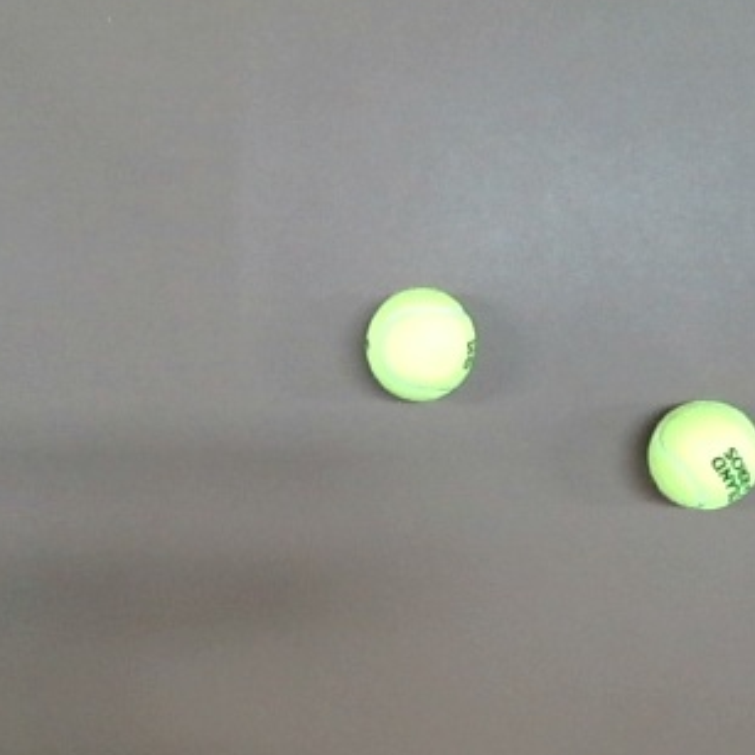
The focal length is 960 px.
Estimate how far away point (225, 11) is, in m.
0.595
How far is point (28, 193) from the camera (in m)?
0.617
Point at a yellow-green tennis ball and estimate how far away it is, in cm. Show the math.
Position in the image: (424, 330)
Opposite edges: (420, 288), (420, 399)
Apparent size = 399 - 288 = 111 px
Actual size ≈ 6.6 cm
Depth = focal length × actual size / apparent size = 960 × 6.6 / 111 = 57.1 cm
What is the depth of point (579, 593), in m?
0.642
